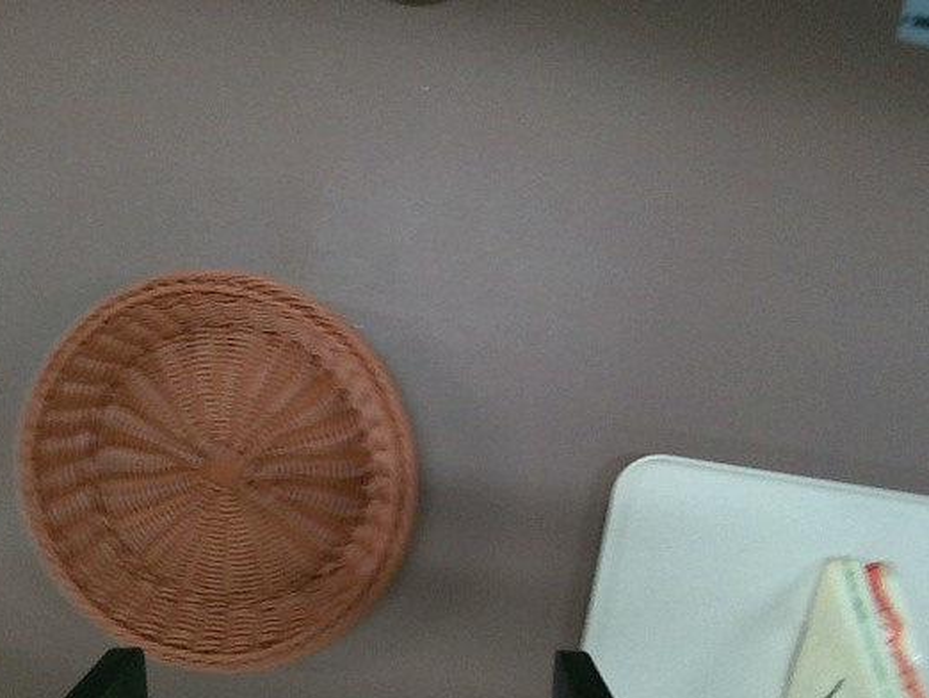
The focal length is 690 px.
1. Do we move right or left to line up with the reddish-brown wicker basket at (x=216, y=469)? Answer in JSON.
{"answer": "left"}
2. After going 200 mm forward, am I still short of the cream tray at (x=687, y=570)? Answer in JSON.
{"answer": true}
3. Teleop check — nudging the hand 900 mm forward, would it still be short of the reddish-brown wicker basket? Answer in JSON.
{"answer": false}
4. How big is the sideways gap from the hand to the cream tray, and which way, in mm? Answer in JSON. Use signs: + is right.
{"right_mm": 234}
